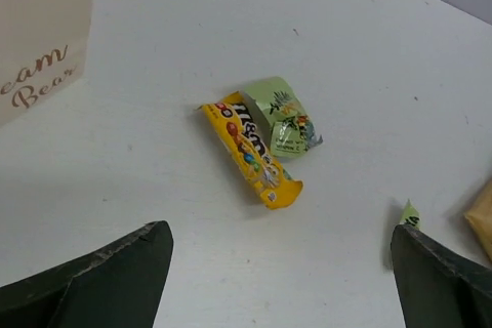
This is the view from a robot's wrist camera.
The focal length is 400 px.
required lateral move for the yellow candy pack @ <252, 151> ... left
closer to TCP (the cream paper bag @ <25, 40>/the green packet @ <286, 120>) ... cream paper bag
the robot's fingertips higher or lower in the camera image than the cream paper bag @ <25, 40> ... lower
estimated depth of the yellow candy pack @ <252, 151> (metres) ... 0.39
